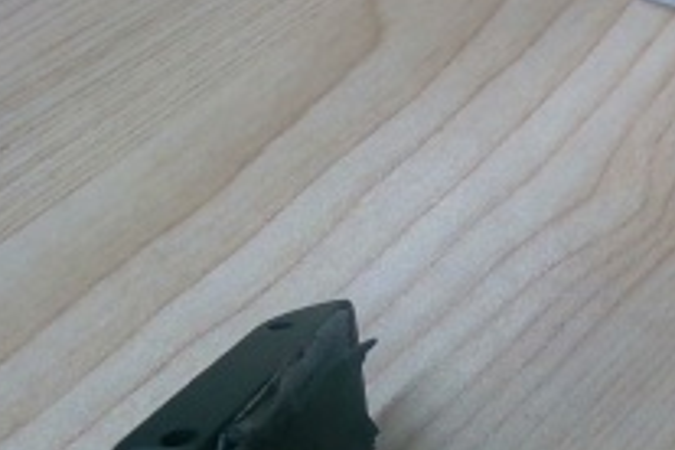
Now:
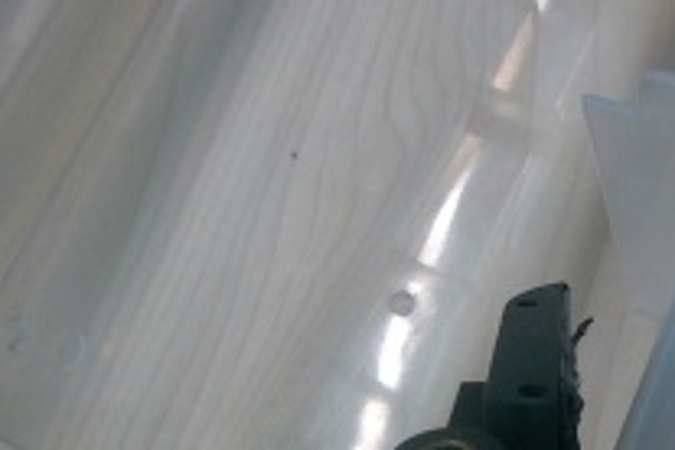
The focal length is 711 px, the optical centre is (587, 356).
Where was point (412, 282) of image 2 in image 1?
out of view
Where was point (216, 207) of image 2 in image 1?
out of view
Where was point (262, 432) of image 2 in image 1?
out of view
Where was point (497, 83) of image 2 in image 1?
out of view
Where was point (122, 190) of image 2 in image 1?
out of view
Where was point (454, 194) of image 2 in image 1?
out of view
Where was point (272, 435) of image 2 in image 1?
out of view
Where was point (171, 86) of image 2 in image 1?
out of view
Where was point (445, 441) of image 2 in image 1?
on the gripper
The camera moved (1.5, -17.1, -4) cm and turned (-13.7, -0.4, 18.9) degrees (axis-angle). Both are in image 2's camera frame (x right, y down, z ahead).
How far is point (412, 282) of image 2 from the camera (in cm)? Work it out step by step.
In image 1: out of view, so can't triangulate
Depth by eye ≈ 17.6 cm
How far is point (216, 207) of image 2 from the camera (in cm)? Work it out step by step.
In image 1: out of view, so can't triangulate
Depth by eye ≈ 18.5 cm
